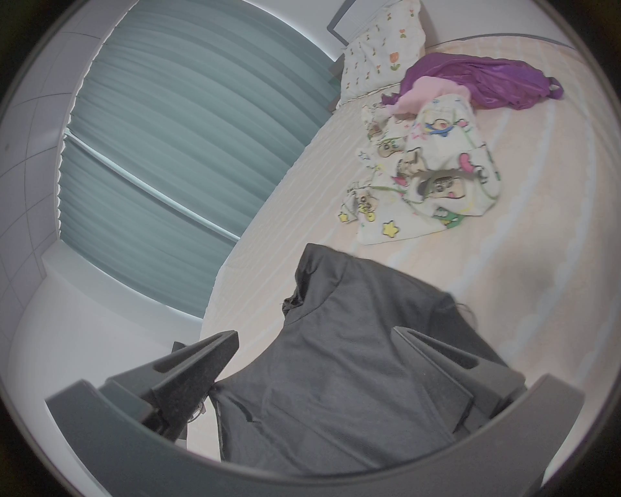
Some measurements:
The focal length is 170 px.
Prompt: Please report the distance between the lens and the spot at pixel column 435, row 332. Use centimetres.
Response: roughly 12.1 centimetres

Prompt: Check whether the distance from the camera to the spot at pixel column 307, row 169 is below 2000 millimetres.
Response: yes

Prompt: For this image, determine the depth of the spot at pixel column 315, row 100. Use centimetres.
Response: roughly 109.9 centimetres

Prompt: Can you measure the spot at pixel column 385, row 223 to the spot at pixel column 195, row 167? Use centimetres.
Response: roughly 154.3 centimetres

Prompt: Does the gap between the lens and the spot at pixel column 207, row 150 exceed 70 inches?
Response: no

